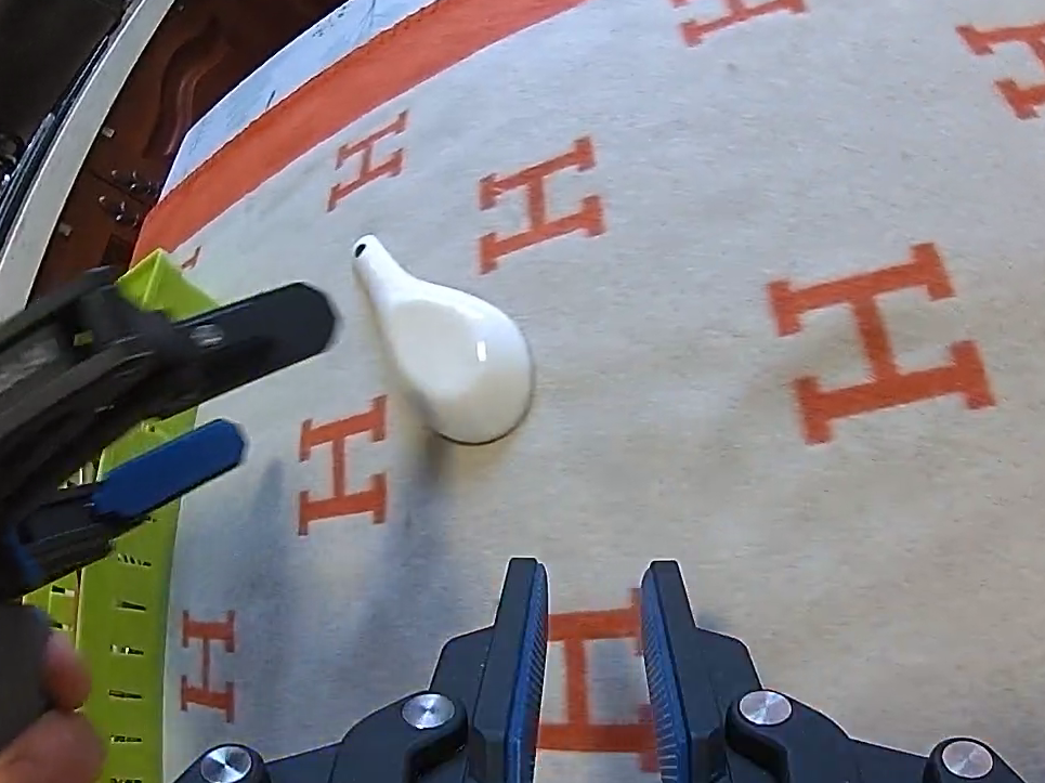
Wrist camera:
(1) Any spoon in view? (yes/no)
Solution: yes
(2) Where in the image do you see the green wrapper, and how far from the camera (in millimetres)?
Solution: not found
